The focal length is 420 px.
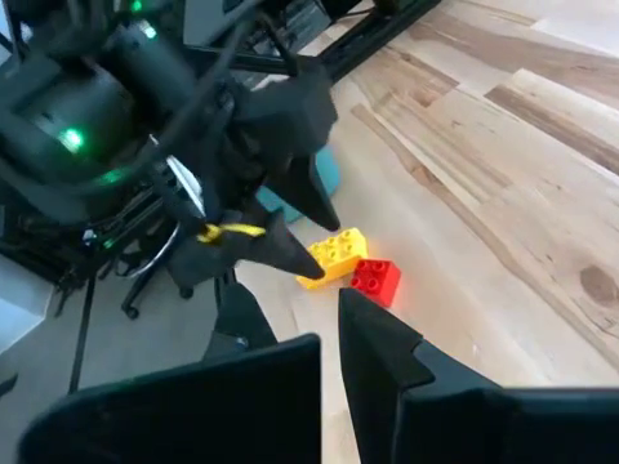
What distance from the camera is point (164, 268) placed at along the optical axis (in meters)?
2.256

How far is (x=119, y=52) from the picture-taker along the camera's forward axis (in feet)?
0.743

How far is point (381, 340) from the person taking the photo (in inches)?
3.05

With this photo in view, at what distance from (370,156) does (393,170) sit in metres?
0.045

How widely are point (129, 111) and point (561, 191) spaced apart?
11.71 inches

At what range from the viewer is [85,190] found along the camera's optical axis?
207mm

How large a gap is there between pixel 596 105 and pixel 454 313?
0.685ft

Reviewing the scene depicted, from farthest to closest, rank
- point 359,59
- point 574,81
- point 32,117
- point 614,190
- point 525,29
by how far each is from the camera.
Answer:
point 359,59
point 525,29
point 574,81
point 614,190
point 32,117

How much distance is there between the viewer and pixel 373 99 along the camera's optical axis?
51.9cm

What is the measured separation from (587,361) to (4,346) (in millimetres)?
3359

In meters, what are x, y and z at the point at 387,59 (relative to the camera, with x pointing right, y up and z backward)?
(0.104, 0.229, -0.556)

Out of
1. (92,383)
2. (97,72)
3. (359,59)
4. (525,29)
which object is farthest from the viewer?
(92,383)

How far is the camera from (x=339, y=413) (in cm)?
29.9

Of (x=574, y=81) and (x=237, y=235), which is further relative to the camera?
(x=574, y=81)

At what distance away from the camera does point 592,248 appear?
27.3cm

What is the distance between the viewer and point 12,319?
264.4 centimetres

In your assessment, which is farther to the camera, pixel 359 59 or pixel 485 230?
pixel 359 59

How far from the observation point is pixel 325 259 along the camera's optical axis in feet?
1.216

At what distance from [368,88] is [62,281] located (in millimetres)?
2980

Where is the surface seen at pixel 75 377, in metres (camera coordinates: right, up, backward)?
(-1.195, -0.740, -2.098)

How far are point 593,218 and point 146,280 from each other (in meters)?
2.248

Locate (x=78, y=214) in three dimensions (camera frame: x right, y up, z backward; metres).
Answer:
(-0.122, 0.009, -0.218)

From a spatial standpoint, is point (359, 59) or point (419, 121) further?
point (359, 59)
